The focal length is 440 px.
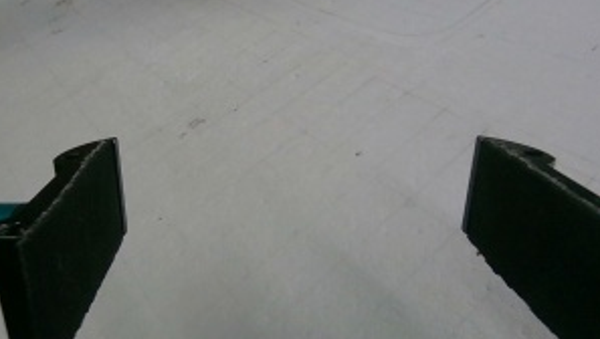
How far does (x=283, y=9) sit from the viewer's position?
27.7cm

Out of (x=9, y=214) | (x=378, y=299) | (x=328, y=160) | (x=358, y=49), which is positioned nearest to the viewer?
(x=9, y=214)

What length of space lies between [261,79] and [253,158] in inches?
2.23

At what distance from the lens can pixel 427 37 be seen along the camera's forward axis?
0.233m

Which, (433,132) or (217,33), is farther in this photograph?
(217,33)

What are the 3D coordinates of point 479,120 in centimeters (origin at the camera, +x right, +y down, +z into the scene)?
(7.3, -2.1, 18.9)

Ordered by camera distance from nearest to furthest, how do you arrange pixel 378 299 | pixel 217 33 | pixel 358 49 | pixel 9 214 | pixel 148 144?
pixel 9 214
pixel 378 299
pixel 148 144
pixel 358 49
pixel 217 33

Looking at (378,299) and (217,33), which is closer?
(378,299)

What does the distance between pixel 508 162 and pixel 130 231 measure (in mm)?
143

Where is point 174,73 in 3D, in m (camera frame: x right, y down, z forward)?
(-0.074, -0.056, 0.248)

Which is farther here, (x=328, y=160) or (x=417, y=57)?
(x=417, y=57)

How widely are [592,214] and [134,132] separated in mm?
197

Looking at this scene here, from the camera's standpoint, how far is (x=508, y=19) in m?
0.232

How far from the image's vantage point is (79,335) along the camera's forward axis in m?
0.149

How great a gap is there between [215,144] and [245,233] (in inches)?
2.11

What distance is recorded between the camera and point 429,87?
0.677 feet

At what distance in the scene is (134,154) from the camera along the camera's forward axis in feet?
0.680

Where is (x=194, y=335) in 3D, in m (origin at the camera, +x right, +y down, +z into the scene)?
(-0.035, 0.055, 0.144)

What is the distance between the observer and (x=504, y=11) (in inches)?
9.32

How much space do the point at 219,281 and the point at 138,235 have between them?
1.70 inches

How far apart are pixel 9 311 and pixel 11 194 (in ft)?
0.572

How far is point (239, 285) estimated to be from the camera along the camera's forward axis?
0.154 metres

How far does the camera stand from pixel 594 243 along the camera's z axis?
2.82 inches
